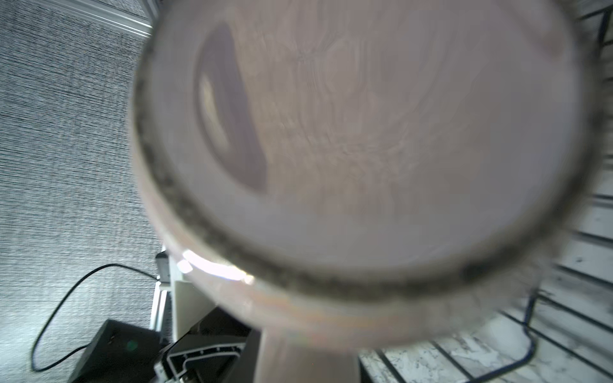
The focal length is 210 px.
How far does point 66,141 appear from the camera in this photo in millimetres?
545

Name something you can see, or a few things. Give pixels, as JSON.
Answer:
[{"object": "pink mug", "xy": [364, 149]}]

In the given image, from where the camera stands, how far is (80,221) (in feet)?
1.878

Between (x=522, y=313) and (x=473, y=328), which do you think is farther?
(x=473, y=328)

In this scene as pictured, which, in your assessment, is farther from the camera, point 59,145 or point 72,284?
point 72,284

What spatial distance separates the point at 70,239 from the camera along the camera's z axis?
56.9cm

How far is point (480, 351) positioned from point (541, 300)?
7.7 centimetres

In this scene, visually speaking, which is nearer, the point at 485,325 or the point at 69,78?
the point at 485,325

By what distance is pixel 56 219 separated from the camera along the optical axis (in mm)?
555

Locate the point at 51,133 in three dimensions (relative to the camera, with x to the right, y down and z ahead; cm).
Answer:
(-61.9, -12.1, 53.5)

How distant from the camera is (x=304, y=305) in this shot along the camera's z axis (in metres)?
0.089

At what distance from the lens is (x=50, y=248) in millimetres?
558

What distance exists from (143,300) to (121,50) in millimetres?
657

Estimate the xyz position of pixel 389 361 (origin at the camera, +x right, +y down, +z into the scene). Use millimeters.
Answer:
(135, 244, 318)

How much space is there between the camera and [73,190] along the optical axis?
0.560 metres

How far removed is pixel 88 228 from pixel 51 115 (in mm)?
280

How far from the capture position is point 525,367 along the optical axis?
18.3 cm

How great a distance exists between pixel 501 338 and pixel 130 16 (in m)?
0.881
